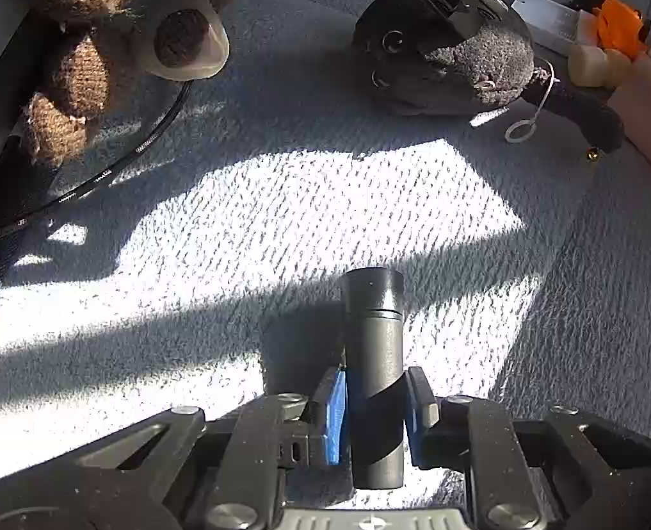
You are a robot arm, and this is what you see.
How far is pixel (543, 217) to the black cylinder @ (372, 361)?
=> ~122 millimetres.
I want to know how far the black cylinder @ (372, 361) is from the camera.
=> ~138 millimetres.
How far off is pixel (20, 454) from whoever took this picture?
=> ~152 millimetres.
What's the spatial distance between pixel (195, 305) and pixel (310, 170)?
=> ~78 millimetres.
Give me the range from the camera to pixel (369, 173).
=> ~214 millimetres.
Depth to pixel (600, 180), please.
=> ~218 millimetres.
